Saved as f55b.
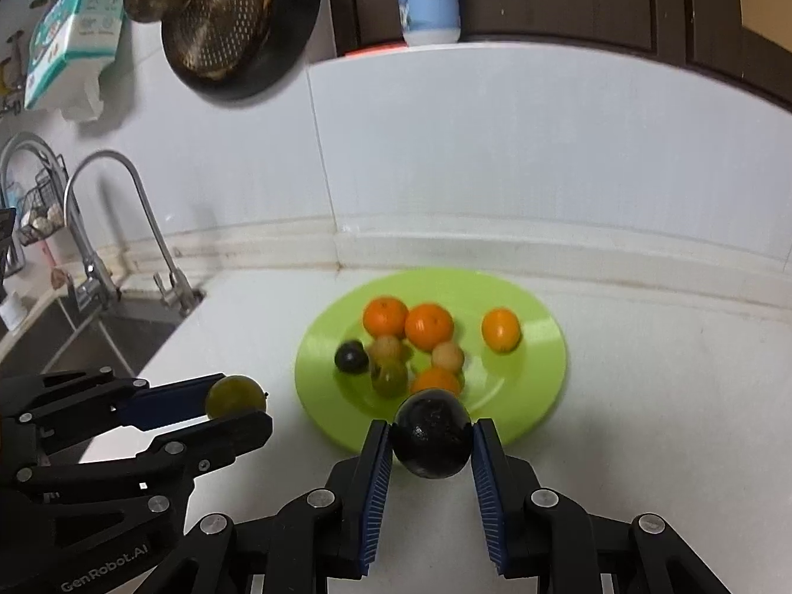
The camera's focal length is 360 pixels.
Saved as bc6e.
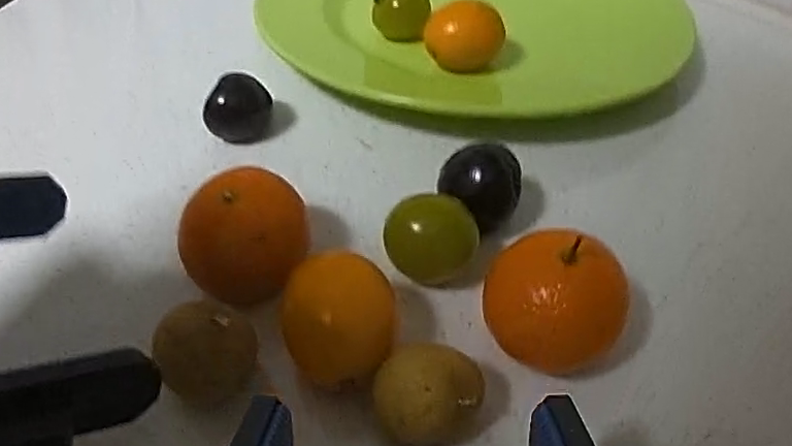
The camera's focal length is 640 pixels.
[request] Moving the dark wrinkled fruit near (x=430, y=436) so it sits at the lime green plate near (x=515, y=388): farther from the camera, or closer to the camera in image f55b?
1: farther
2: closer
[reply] 1
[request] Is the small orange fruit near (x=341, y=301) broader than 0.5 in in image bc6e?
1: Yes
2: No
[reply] 1
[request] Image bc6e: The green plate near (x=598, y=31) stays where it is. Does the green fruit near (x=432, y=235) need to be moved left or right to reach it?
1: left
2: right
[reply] 2
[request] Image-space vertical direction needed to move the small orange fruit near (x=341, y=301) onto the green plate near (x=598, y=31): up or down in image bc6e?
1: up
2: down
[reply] 1
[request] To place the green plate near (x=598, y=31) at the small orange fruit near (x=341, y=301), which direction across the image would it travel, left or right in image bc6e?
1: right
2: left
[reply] 2
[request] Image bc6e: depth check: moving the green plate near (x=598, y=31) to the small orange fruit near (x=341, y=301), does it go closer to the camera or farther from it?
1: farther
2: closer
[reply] 2
